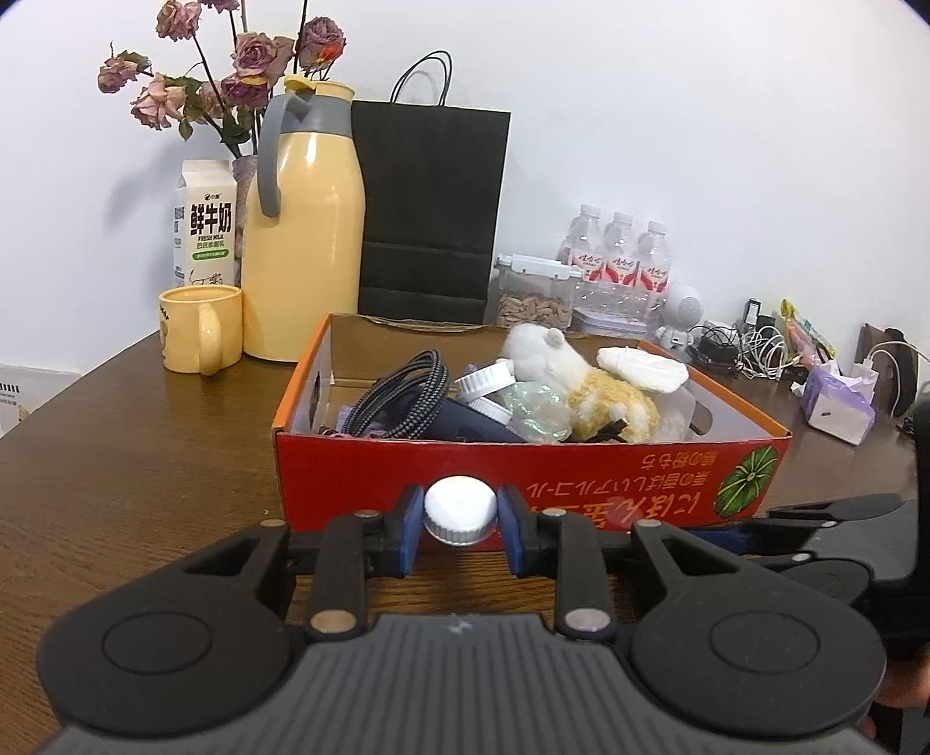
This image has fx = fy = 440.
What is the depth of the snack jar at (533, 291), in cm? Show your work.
Physical size: about 10.1 cm
Opposite edges: (500, 290), (574, 294)
Size in pixels = sqrt((574 - 500)^2 + (294 - 290)^2) = 74 px
Distance from the camera = focal length * physical size / size in pixels = 440 * 10.1 / 74 = 60.1 cm
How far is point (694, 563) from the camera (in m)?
0.08
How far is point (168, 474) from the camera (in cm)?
23.6
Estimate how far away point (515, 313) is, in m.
0.58
